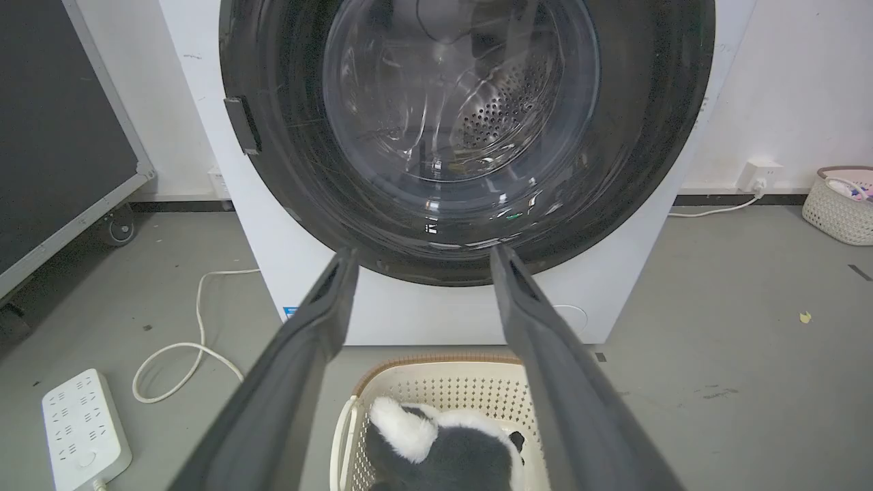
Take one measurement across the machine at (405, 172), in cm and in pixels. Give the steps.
Actual size ≈ 59.0 cm
Edges: (222, 172), (685, 172)
Apparent size = 685 − 222 = 463 px
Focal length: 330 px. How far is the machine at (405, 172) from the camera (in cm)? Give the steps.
Distance = focal length × actual size / apparent size = 330 × 59.0 / 463 = 42.1 cm
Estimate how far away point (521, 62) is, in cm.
38.3
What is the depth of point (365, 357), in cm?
64.6
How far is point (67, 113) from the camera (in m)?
0.77
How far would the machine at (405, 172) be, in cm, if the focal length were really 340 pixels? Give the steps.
Distance = focal length × actual size / apparent size = 340 × 59.0 / 463 = 43.3 cm
